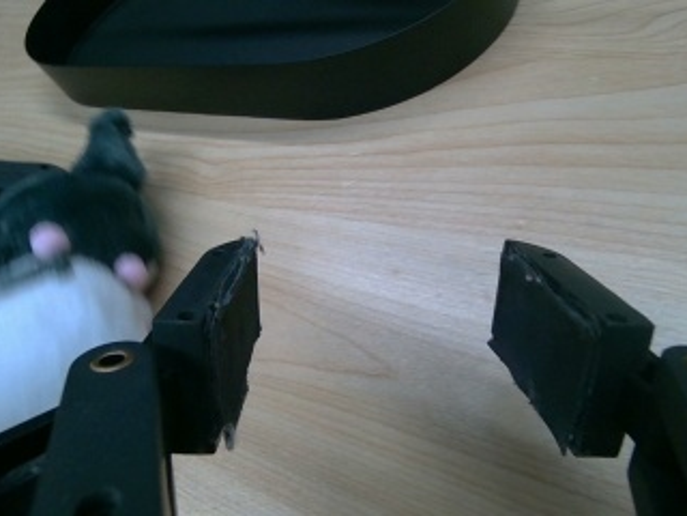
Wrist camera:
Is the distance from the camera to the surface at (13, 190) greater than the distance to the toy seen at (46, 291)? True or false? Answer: True
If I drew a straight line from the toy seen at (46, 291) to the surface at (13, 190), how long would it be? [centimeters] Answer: 5.2 cm
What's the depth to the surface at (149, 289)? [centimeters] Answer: 17.9 cm
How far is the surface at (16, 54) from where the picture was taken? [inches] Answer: 13.9 in
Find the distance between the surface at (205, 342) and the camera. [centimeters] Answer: 7.0 cm
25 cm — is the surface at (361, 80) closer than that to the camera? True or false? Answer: True
